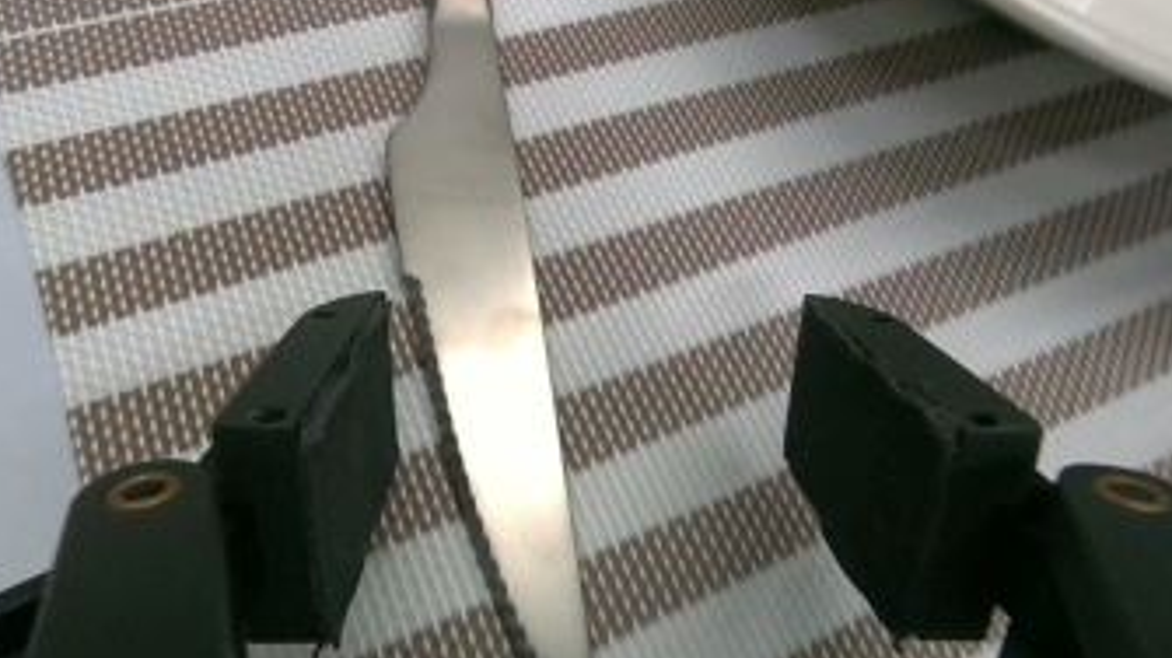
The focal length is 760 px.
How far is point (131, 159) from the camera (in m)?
0.12
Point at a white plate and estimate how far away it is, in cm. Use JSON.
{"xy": [1170, 8], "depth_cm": 15.8}
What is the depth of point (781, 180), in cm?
13.5
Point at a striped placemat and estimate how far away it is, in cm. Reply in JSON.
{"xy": [799, 131], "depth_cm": 14.0}
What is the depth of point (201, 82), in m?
0.13
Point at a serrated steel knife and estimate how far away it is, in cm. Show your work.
Location: (449, 148)
Endpoints: (434, 373), (544, 355)
Apparent span = sqrt((544 - 434)^2 + (373 - 355)^2) = 111 px
Real span: about 1.7 cm
Distance = focal length * real span / apparent span = 760 * 1.7 / 111 = 11.6 cm
